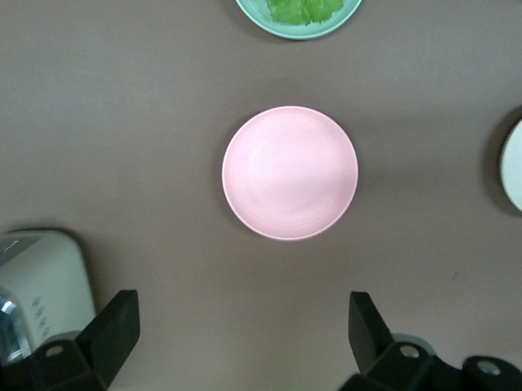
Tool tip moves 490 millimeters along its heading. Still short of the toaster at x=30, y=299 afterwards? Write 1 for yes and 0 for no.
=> 0
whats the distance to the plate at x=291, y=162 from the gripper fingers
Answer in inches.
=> roughly 15.4 inches
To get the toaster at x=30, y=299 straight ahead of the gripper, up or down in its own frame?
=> It's down in the gripper's frame.
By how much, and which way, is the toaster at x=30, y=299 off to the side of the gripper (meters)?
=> 0.253 meters left, more or less.
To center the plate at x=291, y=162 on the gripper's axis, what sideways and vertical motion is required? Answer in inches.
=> Go 1.9 inches right and 2.1 inches up.
